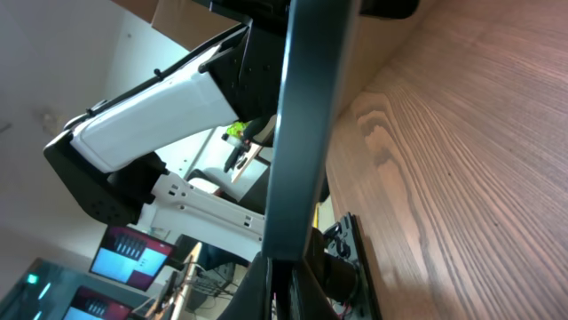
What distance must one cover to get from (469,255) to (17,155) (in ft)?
12.386

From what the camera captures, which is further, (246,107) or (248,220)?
(248,220)

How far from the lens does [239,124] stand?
250.4 cm

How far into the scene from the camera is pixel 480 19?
542 millimetres

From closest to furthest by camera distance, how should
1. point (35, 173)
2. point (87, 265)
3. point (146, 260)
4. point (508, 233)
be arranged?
point (508, 233) < point (146, 260) < point (35, 173) < point (87, 265)

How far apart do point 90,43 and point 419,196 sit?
2822 mm

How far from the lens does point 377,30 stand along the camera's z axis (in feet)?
2.508

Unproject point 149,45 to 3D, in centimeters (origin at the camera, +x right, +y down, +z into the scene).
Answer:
(-110.7, -95.4, 240.5)

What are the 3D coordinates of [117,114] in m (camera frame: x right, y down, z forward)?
(-0.151, -0.042, 0.265)

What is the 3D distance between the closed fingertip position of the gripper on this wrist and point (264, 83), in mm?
153

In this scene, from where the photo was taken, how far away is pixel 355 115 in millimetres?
804

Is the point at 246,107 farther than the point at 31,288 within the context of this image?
No

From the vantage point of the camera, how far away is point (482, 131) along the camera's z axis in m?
0.417

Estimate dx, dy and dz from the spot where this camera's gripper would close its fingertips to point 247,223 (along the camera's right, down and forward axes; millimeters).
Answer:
(-46, 52, 295)

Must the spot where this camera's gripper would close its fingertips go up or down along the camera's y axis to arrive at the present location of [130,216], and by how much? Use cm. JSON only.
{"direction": "down", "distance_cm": 3.3}

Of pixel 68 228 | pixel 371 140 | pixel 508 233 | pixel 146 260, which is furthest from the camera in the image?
pixel 68 228

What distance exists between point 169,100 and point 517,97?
45.0 centimetres

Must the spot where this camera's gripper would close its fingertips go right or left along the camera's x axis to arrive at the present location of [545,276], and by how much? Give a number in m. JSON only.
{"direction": "right", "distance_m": 0.256}

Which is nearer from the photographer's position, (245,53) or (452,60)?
(245,53)

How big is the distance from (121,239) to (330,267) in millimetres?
1363

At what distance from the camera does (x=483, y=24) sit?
1.732 ft

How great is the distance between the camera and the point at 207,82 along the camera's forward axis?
22.5 centimetres

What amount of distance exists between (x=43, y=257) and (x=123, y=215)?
4.253 m

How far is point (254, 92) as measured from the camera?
0.222 m

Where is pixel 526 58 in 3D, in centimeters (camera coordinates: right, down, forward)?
(35.6, -14.7, 41.4)

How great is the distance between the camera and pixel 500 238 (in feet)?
1.074

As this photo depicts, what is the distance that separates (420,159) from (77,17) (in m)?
2.808
